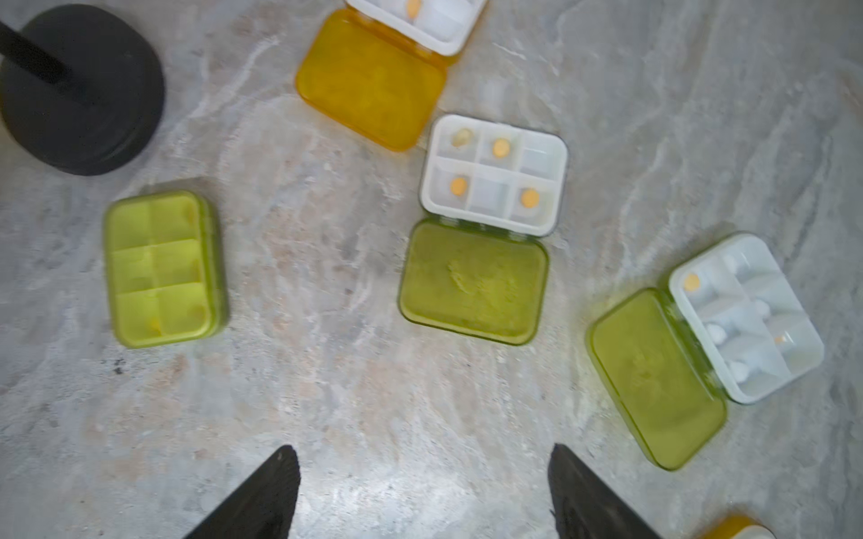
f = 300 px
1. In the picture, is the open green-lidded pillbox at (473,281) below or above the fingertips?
Above.
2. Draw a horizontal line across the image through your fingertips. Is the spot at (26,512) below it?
Yep.
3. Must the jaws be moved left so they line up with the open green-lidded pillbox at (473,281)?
Nope.
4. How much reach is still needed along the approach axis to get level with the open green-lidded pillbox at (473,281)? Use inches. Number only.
5.4
